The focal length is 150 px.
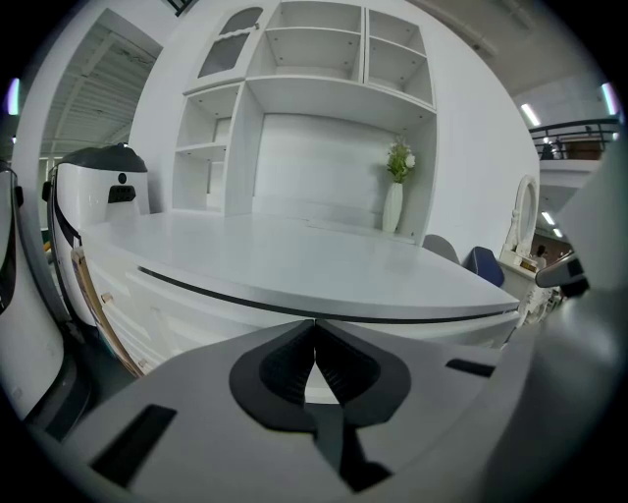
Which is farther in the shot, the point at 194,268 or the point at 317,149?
the point at 317,149

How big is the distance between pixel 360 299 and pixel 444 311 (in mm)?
96

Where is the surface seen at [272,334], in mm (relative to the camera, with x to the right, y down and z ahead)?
(-24, 51, 81)

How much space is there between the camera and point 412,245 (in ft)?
1.537

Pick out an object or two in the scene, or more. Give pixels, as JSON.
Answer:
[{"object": "white drawer", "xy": [186, 313]}]

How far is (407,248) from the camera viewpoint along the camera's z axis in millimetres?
397

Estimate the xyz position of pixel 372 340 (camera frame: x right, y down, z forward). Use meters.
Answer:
(0.034, 0.051, 0.073)

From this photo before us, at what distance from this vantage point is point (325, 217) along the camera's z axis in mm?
671

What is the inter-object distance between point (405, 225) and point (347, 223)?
25.4 centimetres

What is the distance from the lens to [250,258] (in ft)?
0.557

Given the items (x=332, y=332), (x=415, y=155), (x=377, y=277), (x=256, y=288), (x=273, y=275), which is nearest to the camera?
(x=332, y=332)

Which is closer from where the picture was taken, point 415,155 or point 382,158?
point 415,155

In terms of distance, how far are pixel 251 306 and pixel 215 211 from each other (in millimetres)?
489

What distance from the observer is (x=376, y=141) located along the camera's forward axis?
0.578 m

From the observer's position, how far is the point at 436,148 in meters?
0.361

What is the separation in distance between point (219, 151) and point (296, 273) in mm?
614

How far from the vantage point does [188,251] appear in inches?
6.23

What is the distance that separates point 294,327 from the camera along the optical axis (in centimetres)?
9.3
